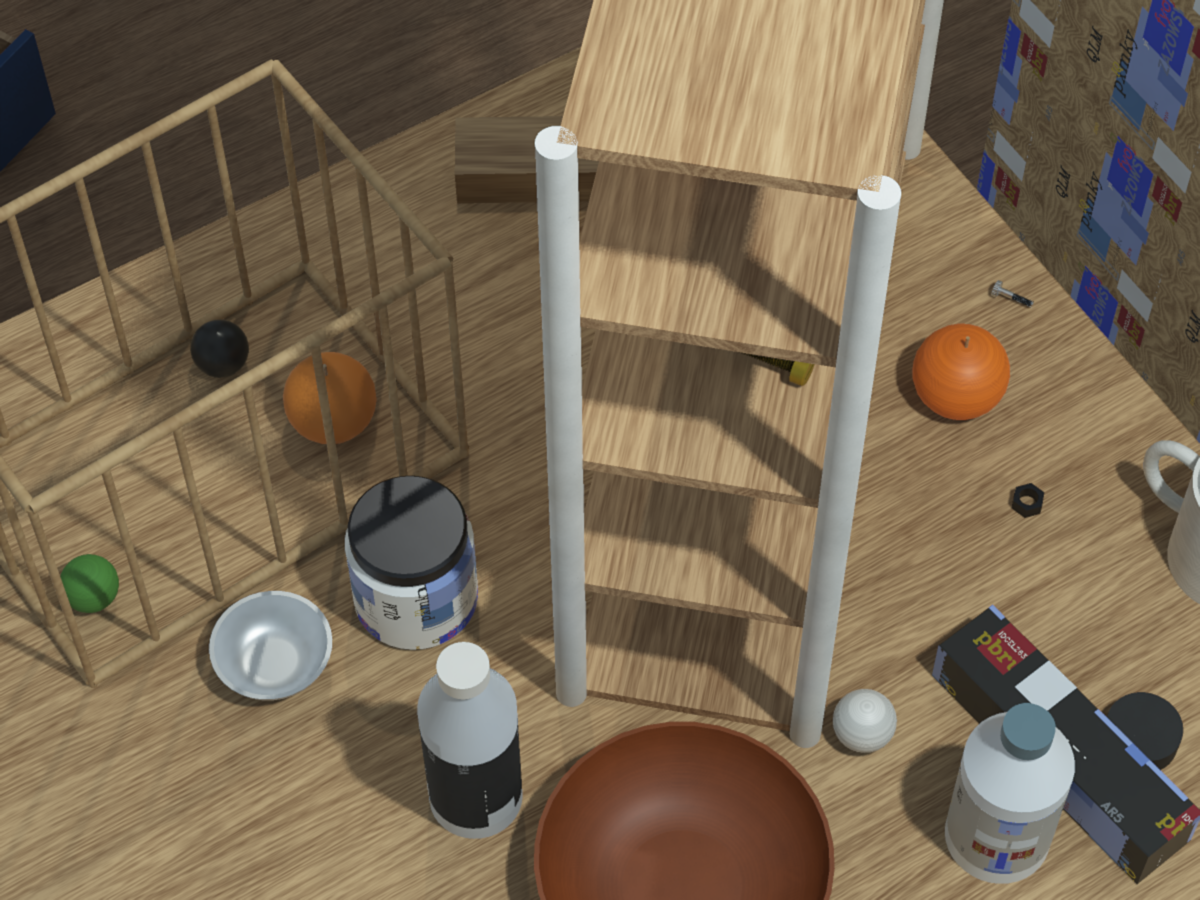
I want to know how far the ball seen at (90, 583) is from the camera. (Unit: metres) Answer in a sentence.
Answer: The range from the camera to the ball seen at (90, 583) is 1.72 m.
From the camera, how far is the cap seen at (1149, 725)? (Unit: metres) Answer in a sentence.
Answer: The camera sees the cap seen at (1149, 725) at a depth of 1.68 m.
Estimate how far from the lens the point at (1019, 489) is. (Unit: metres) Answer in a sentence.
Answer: Looking through the camera, the point at (1019, 489) is about 1.78 m away.
